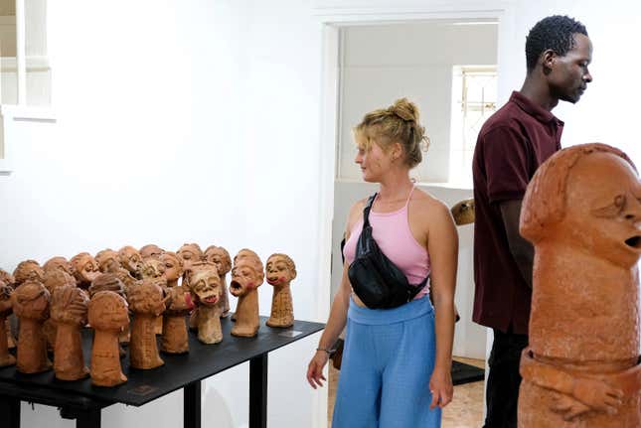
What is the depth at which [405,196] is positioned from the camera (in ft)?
8.08

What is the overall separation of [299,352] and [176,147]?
134 centimetres

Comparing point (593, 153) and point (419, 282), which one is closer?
point (593, 153)

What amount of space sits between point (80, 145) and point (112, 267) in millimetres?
720

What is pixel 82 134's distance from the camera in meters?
3.20

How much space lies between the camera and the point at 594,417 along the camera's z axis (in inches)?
54.8

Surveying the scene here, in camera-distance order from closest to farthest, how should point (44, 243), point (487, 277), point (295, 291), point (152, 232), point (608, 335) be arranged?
point (608, 335), point (487, 277), point (44, 243), point (152, 232), point (295, 291)

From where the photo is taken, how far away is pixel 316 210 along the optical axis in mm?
4340

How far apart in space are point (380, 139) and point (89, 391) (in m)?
1.10

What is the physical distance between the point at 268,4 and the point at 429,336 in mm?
2515

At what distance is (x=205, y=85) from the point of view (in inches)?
160

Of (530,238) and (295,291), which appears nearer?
(530,238)

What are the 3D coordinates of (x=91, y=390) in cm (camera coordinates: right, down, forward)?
(-62, 48, 222)

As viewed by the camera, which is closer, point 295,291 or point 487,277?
point 487,277

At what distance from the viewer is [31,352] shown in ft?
7.75

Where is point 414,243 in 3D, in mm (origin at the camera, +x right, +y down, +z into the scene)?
(278, 88, 2398)

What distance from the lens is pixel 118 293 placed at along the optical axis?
2.39 m

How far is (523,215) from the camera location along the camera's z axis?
4.80 feet

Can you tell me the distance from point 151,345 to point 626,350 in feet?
4.86

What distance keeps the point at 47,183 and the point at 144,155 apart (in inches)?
25.5

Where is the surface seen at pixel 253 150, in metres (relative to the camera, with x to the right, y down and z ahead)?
(-0.36, -0.35, 4.44)

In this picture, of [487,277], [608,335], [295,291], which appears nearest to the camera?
[608,335]

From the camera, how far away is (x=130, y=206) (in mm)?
3521
